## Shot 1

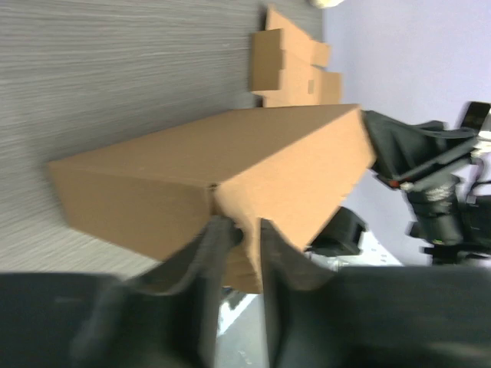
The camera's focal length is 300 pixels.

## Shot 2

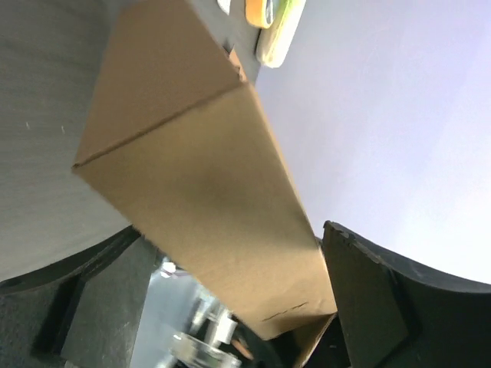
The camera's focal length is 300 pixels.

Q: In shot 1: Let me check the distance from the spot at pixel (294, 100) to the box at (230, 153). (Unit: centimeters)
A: About 43.5 cm apart.
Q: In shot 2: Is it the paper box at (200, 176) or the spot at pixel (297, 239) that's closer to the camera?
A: The paper box at (200, 176), by the look of it.
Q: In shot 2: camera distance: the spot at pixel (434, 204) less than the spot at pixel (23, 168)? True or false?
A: False.
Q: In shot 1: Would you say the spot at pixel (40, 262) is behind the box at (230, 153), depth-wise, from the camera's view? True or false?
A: True.
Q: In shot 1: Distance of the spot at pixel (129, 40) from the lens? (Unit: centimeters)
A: Approximately 29.3 cm.
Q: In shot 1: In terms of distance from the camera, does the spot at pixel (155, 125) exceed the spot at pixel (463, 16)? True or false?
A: False.
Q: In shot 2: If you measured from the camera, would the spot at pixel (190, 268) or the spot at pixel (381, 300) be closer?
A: It's the spot at pixel (381, 300).
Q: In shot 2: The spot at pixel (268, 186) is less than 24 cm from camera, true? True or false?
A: True.
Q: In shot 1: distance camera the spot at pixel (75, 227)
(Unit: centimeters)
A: Close to 25.7 cm.
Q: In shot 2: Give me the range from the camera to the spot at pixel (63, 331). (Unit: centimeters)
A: Its depth is about 6.6 cm.
